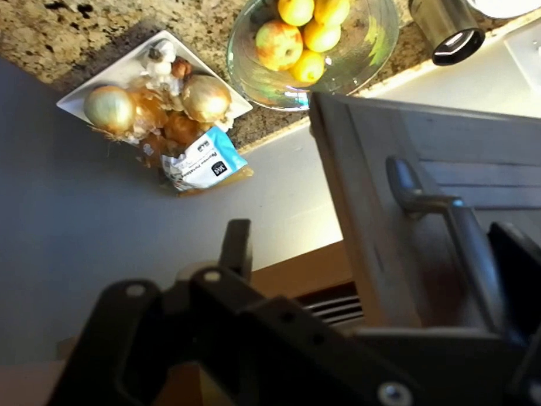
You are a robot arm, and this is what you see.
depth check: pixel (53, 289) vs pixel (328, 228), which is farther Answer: pixel (53, 289)
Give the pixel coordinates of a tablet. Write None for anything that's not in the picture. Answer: None
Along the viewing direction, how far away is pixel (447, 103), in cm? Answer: 78.3 centimetres
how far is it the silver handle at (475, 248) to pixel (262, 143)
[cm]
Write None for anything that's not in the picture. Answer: 81.7 centimetres
